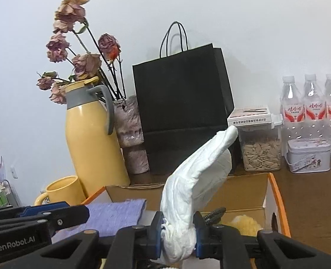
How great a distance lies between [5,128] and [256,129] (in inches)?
61.22

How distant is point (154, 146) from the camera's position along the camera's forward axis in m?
0.64

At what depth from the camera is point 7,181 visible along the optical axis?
1.49m

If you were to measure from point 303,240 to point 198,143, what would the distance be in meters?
0.37

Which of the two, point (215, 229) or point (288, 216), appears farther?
point (288, 216)

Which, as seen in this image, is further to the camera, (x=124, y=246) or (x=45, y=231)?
(x=45, y=231)

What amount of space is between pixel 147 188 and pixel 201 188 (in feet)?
1.01

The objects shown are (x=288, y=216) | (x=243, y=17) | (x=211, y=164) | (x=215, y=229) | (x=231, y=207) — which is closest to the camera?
(x=215, y=229)

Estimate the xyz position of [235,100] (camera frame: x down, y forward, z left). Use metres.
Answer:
(-0.101, 0.609, -0.198)

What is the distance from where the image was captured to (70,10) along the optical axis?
0.41 meters

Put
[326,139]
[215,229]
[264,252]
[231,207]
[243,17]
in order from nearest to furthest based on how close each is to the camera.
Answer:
1. [264,252]
2. [215,229]
3. [231,207]
4. [326,139]
5. [243,17]

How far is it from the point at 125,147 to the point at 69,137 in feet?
0.60

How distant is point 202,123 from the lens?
55.3cm

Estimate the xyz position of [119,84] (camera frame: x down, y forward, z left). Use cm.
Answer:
(-15.3, 65.3, 14.0)

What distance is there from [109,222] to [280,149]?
0.41m

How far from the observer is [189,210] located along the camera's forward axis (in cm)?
11.1

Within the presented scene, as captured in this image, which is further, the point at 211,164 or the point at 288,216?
the point at 288,216

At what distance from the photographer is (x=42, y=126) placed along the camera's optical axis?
1.05 m

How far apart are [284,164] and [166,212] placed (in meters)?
0.49

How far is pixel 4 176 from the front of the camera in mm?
1506

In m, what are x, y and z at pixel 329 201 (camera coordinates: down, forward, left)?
(0.112, 0.303, -0.295)

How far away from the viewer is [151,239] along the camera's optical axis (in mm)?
87

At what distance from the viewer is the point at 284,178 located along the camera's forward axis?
1.444 ft
